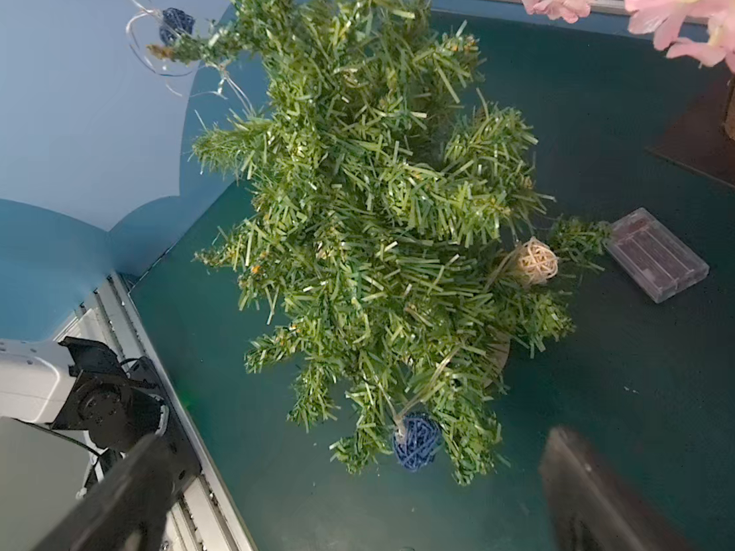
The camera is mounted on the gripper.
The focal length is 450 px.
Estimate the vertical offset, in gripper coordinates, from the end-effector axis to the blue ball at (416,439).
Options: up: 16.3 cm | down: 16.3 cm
down: 16.3 cm
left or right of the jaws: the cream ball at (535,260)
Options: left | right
right
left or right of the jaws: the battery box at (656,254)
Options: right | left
right
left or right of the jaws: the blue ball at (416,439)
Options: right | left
right
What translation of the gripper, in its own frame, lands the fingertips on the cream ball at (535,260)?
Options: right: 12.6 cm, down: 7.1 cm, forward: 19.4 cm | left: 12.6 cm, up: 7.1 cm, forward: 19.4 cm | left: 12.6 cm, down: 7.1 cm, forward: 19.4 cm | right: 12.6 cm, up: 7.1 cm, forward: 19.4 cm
right: 12.6 cm, down: 7.1 cm, forward: 19.4 cm
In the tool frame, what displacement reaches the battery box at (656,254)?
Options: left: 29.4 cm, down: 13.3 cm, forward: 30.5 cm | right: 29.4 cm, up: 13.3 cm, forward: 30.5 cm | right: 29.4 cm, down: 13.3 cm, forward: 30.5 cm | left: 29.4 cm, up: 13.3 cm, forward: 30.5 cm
right: 29.4 cm, down: 13.3 cm, forward: 30.5 cm
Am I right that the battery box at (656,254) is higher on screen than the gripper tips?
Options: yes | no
yes
